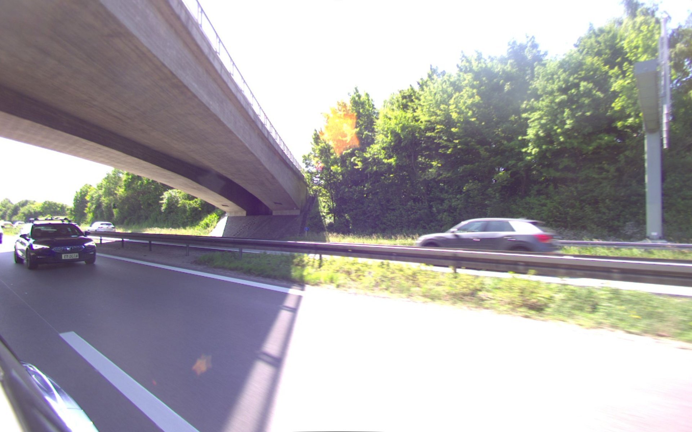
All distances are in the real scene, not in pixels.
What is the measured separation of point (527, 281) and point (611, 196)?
68.4ft

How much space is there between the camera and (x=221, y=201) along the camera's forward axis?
49120 mm

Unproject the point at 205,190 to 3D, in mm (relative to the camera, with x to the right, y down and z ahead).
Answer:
(-15763, -2700, 42083)

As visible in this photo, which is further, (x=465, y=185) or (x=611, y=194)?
(x=465, y=185)

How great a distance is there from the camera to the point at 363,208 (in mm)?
36532

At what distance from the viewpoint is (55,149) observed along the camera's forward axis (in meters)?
24.2

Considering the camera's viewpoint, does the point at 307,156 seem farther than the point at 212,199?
No

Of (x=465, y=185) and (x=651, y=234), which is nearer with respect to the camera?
(x=651, y=234)

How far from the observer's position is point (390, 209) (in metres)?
35.0

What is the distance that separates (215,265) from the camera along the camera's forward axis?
11.7 m

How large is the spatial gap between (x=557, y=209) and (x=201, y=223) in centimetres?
5081

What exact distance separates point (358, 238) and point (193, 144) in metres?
19.0

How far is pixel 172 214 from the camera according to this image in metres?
66.1

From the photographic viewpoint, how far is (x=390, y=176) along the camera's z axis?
41.3 metres

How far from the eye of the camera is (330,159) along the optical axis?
42.8 meters

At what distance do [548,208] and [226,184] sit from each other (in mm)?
37268

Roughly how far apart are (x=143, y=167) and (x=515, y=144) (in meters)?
29.7

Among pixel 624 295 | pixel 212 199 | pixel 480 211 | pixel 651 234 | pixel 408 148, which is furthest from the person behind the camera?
pixel 212 199

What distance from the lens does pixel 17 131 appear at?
1927cm

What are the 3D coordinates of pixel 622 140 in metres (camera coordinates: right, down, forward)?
(20.20, -5.18, 25.78)

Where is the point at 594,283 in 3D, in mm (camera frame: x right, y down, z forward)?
(4468, 1182, 6320)

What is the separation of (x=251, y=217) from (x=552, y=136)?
1653 inches

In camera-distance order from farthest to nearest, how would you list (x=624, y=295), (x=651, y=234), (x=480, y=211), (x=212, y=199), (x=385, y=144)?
(x=212, y=199) > (x=385, y=144) > (x=480, y=211) > (x=651, y=234) > (x=624, y=295)
